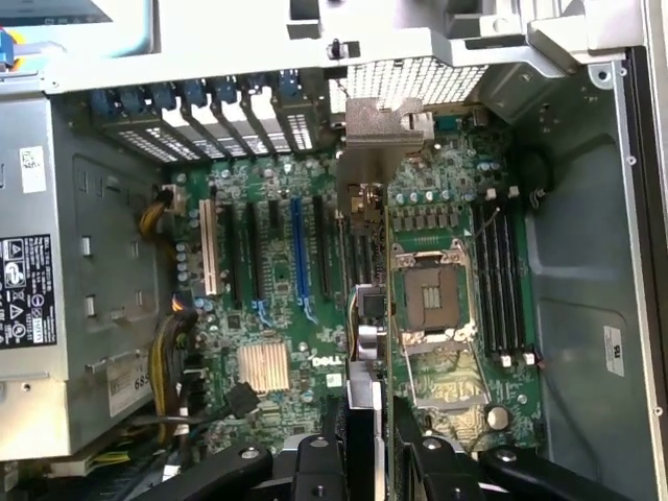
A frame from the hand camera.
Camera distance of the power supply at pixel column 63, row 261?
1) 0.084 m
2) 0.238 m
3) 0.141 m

2) 0.238 m

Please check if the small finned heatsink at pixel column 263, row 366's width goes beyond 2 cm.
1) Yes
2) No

1) Yes

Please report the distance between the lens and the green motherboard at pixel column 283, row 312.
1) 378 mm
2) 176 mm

1) 378 mm

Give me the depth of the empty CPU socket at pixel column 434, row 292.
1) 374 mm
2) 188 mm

1) 374 mm

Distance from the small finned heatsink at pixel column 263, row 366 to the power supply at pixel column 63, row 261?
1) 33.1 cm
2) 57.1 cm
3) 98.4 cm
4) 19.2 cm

4) 19.2 cm

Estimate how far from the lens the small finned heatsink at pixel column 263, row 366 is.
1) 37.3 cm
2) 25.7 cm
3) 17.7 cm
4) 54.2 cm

1) 37.3 cm

